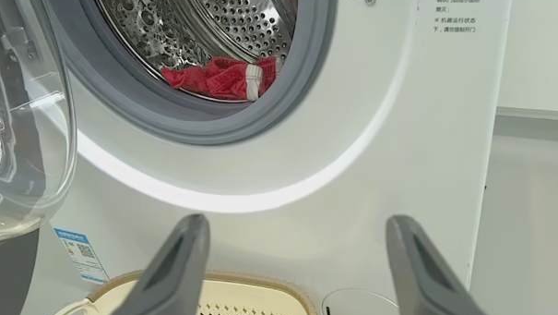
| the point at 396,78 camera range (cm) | 38.2 |
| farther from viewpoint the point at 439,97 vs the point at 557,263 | point at 557,263 |
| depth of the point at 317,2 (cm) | 38.4 |
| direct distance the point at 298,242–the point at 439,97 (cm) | 22.1 |
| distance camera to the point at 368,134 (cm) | 40.8 |
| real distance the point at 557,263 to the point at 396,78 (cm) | 49.9 |
